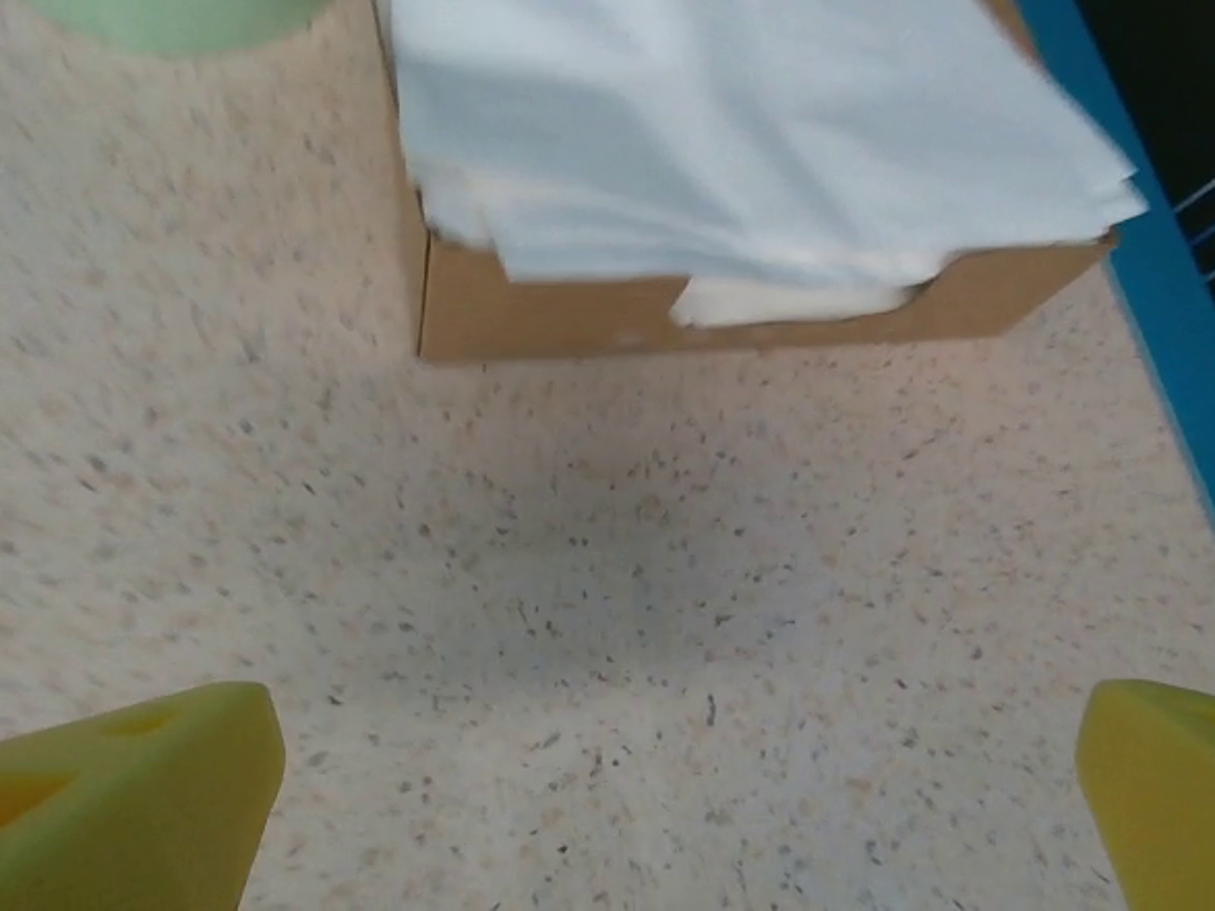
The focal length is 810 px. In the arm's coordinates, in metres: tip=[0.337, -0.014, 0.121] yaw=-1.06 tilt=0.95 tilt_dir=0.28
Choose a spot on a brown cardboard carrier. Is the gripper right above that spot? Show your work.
Brown cardboard carrier: pixel (477, 315)
Where the gripper would land: (528, 774)
Error right in the picture ~ -0.025 m
Error up in the picture ~ 0.105 m
Picture right, in the arm's axes = (cos(yaw), sin(yaw)) = (cos(-1.06), sin(-1.06)) = (0.489, -0.872)
Picture up, in the arm's axes = (-sin(yaw), cos(yaw)) = (0.872, 0.489)
Move = error right * picture right + error up * picture up = -0.025 * (0.489, -0.872) + 0.105 * (0.872, 0.489) = (0.079, 0.073) m
New position = tip + move = (0.337, -0.014) + (0.079, 0.073) = (0.416, 0.059) m
Length of the move = sqrt(0.079**2 + 0.073**2) = 0.108 m
Lined up (within 0.02 m)? 0.108 >= 0.02, so no
